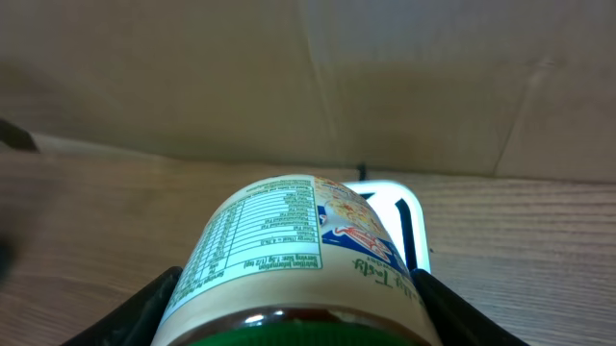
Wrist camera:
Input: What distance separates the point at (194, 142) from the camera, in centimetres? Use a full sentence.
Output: The estimated depth of the point at (194, 142) from the camera is 39.1 cm.
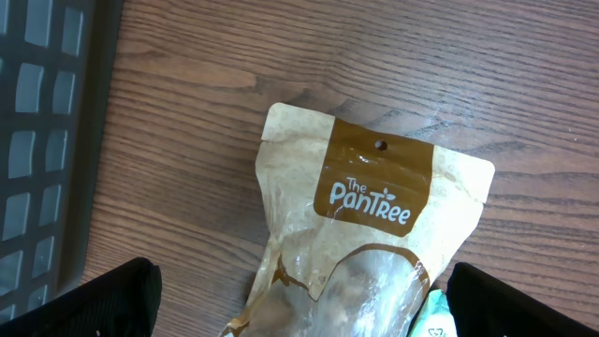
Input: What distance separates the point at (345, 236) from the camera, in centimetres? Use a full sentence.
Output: The estimated depth of the point at (345, 236) from the camera is 18.3 cm.
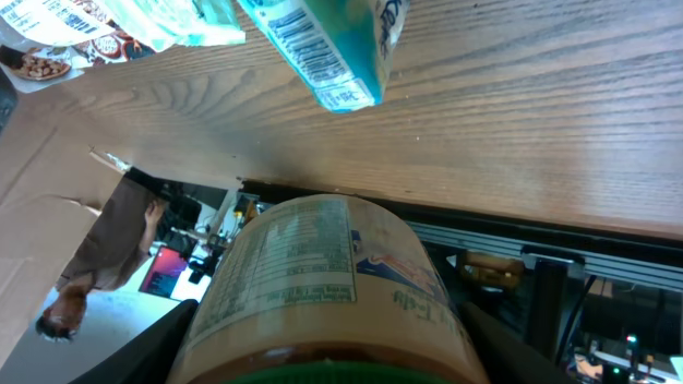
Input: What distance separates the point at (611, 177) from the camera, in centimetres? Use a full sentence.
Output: The estimated depth of the point at (611, 177) from the camera is 19.9 cm.
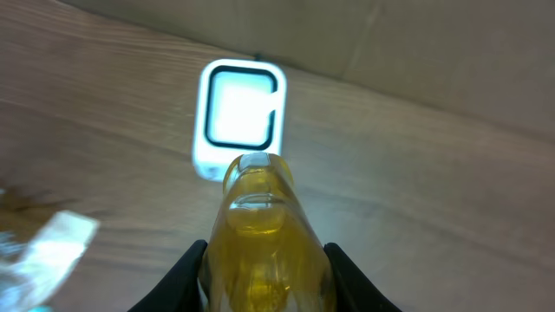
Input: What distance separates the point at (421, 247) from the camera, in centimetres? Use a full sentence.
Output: The estimated depth of the point at (421, 247) from the camera is 32.6 cm.
